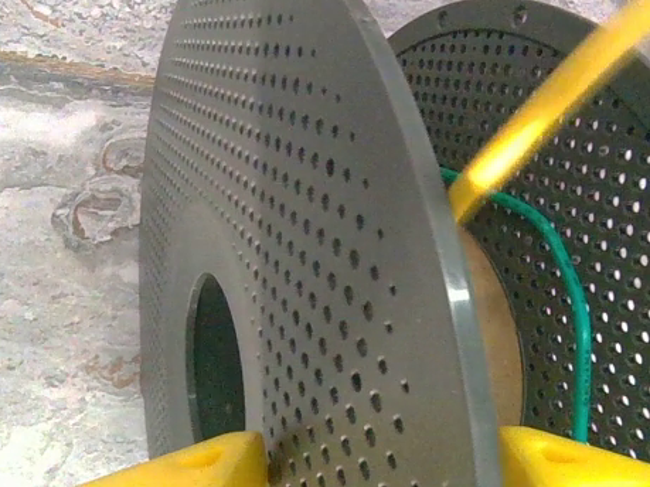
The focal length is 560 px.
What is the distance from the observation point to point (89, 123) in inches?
8.38

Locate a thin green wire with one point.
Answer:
[571,292]

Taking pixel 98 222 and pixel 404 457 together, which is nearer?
pixel 404 457

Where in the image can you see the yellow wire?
[588,51]

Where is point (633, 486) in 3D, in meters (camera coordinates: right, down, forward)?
(0.039, 0.031, 0.067)

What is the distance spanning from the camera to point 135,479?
0.250ft

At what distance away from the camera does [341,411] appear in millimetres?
81

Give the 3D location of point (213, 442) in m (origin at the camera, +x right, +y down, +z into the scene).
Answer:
(-0.017, 0.031, 0.087)

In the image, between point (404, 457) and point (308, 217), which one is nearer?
point (404, 457)

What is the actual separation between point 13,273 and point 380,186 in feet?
0.589

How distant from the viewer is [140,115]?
0.723 ft

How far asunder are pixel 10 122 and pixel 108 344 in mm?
88

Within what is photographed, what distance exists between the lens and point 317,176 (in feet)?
0.291

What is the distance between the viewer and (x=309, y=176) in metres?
0.091

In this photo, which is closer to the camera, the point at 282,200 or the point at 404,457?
the point at 404,457

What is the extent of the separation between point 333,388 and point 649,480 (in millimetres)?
45

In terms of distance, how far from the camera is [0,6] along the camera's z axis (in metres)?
0.198

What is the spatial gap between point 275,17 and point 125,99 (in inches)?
5.22

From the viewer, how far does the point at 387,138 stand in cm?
7.2
